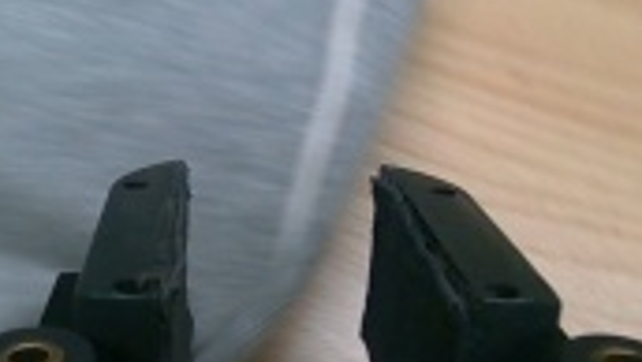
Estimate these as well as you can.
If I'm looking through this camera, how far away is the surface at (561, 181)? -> 15.5 centimeters
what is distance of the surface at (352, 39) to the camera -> 16.4 centimeters
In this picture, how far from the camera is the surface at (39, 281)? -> 11.5 centimeters
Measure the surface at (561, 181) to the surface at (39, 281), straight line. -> 9.5 centimeters
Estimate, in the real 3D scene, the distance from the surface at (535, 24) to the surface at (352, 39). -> 3.8 centimeters
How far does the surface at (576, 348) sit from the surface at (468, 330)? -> 1.0 centimeters
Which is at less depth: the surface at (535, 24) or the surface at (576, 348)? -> The surface at (576, 348)
